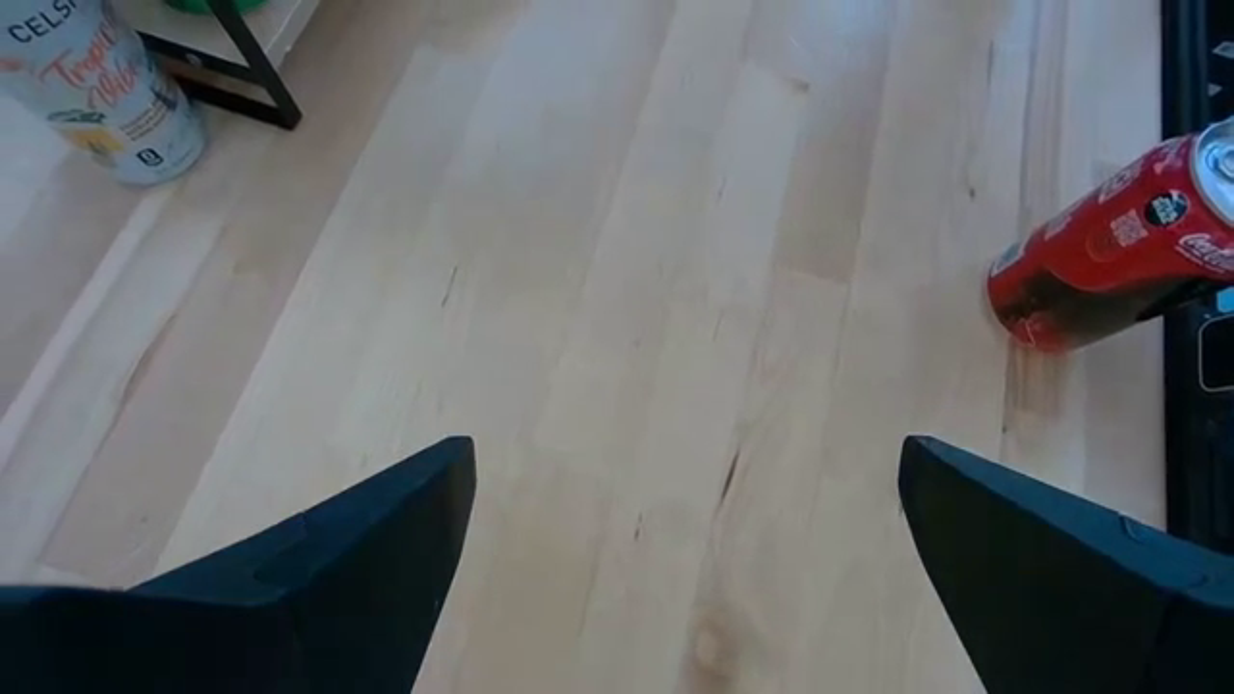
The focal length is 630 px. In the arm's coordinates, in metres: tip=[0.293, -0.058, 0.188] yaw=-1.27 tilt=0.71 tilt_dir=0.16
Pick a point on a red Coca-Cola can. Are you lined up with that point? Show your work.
Red Coca-Cola can: at (1130, 230)
Going straight down, the gripper lands at: (594, 538)
Error right in the image ~ 0.216 m
Error up in the image ~ 0.119 m
Image right, in the arm's axes = (cos(yaw), sin(yaw)) = (cos(-1.27), sin(-1.27)) = (0.296, -0.955)
Image up, in the arm's axes = (-sin(yaw), cos(yaw)) = (0.955, 0.296)
Move = error right * image right + error up * image up = 0.216 * (0.296, -0.955) + 0.119 * (0.955, 0.296) = (0.178, -0.171) m
Goal = tip + move = (0.293, -0.058) + (0.178, -0.171) = (0.471, -0.229) m
Length of the move = sqrt(0.178**2 + (-0.171)**2) = 0.247 m
Lined up (within 0.02 m)? 0.247 >= 0.02, so no
